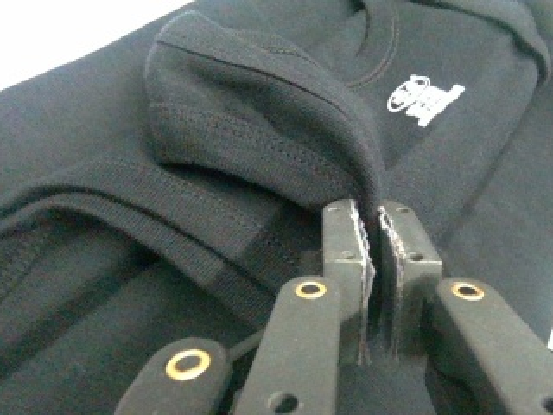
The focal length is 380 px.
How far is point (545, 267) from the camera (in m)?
0.180
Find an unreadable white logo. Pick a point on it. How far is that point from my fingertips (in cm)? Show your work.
Where the fingertips would meet: at (363, 232), depth ≈ 11.4 cm
Unreadable white logo: at (427, 97), depth ≈ 17.1 cm
Ahead = object depth - fingertip depth = 17.1 - 11.4 = 5.7 cm
Right of the fingertips ≈ 3.4 cm
Down from the fingertips ≈ -5.8 cm
Straight-line distance = √(ahead² + right² + down²) = √(5.7² + 3.4² + (-5.8)²) = 8.8 cm
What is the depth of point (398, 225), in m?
0.093
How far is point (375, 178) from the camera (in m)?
0.113
